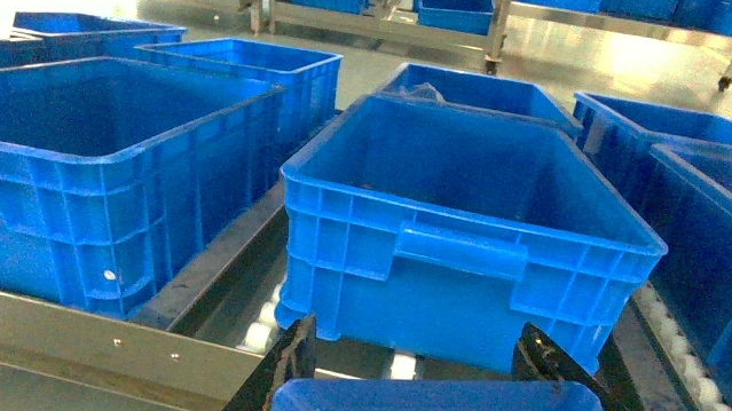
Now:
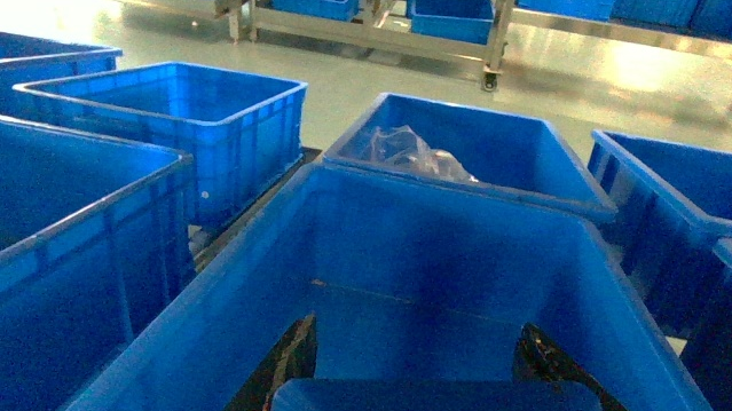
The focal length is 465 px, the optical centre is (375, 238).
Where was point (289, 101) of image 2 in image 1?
[330, 67]
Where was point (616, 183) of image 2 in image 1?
[592, 128]
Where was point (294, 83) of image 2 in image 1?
[331, 55]
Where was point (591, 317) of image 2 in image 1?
[560, 182]
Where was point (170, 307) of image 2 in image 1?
[315, 136]
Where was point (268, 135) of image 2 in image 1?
[317, 92]
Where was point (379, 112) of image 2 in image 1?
[402, 77]
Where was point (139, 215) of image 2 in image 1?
[257, 118]
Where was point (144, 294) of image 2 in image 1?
[254, 178]
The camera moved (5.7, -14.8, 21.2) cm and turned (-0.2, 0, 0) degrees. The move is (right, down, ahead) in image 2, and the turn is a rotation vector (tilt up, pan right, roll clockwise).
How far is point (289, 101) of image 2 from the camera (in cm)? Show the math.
Same point in image 1: (330, 67)
Lens distortion: small
Without the rotation = (330, 67) rotated by (0.2, 0, 0) degrees = (330, 65)
Shift in x = 330 − 289 = 41 px
Pixels from centre = 330 − 375 = -45 px
Depth = (focal length × move right − pixels from centre × move ahead) ÷ shift = (465 × 5.7 − (-45) × 21.2) ÷ 41 = (2650.5 − (-954)) ÷ 41 = 3604.5 ÷ 41 = 87.9 cm
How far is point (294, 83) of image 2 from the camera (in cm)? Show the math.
Same point in image 1: (331, 55)
Lens distortion: small
Without the rotation = (331, 55) rotated by (0.2, 0, 0) degrees = (331, 53)
Shift in x = 331 − 294 = 37 px
Pixels from centre = 331 − 375 = -44 px
Depth = (focal length × move right − pixels from centre × move ahead) ÷ shift = (465 × 5.7 − (-44) × 21.2) ÷ 37 = (2650.5 − (-932.8)) ÷ 37 = 3583.3 ÷ 37 = 96.8 cm
